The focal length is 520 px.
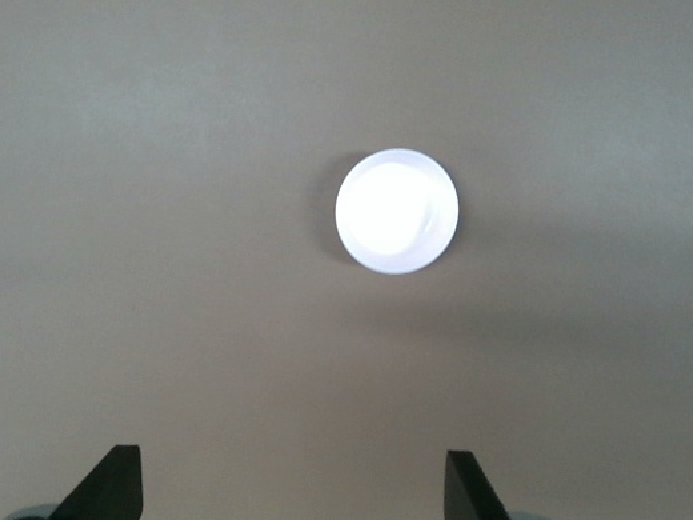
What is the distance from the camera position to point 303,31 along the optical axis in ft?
1.689

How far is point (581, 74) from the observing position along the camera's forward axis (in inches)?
20.64

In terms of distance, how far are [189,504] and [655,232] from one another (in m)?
0.608

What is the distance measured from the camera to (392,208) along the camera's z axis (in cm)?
54.4

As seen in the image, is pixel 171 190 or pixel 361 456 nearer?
pixel 171 190

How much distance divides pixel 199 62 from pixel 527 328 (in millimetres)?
442

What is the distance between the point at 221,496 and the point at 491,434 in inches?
12.86

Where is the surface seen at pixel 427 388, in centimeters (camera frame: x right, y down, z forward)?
(9.0, 14.5, 57.8)

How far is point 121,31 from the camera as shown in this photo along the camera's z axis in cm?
51.2

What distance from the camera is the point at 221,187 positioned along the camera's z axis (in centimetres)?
54.0

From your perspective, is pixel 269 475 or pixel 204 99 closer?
pixel 204 99

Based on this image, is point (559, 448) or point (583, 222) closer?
point (583, 222)

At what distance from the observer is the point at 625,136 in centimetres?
53.4

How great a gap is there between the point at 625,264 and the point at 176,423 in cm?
52.7

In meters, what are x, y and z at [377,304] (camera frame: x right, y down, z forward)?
(0.033, 0.049, 0.563)

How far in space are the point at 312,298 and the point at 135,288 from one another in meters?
0.195

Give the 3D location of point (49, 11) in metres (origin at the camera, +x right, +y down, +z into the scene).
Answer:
(-0.294, -0.246, 0.509)

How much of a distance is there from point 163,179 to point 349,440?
0.356m

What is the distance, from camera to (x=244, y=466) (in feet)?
1.949

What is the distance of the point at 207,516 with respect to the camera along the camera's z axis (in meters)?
0.606

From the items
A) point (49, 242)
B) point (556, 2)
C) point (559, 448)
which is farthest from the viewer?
point (559, 448)

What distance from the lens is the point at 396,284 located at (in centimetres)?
56.0

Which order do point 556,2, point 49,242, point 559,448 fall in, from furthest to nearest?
point 559,448, point 49,242, point 556,2
